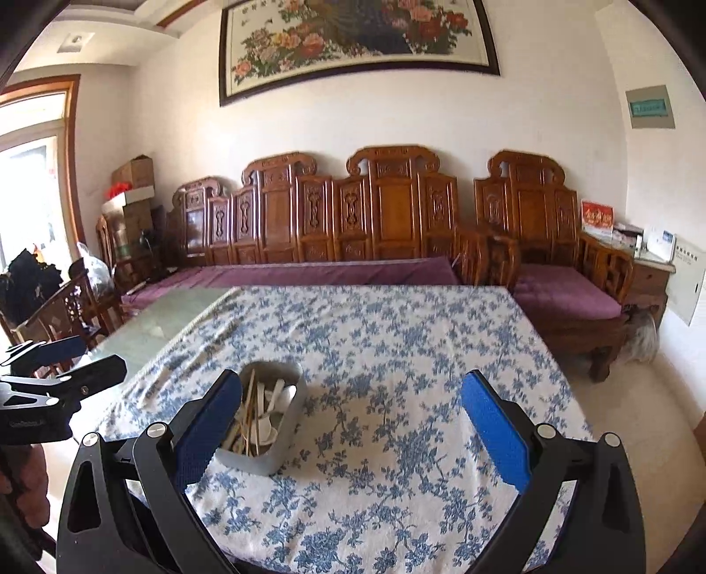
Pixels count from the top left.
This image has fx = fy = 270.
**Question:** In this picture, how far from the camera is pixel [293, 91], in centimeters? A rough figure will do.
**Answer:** Estimated at 130 cm.

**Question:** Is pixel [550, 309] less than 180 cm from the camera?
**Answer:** yes

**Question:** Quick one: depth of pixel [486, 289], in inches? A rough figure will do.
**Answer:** It's about 32 in away.

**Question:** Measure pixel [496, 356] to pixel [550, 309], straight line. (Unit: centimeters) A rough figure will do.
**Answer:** Looks like 55 cm.

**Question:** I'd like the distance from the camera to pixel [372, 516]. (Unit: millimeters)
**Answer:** Its depth is about 259 mm.

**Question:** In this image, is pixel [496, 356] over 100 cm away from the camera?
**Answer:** no

